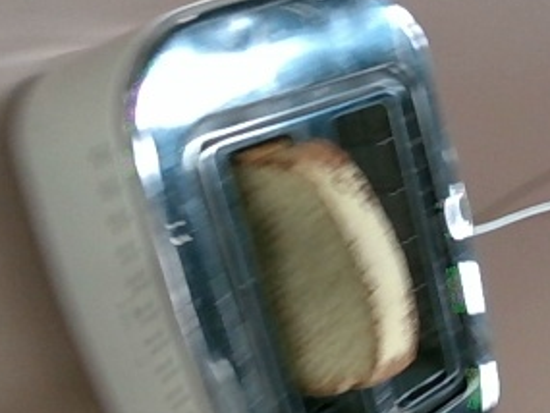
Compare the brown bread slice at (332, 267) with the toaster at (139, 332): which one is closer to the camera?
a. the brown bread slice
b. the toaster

a

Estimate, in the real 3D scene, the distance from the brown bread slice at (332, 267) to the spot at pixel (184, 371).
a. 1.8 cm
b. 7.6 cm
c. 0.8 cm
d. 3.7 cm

b

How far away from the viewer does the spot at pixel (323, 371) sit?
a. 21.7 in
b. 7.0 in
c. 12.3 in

c

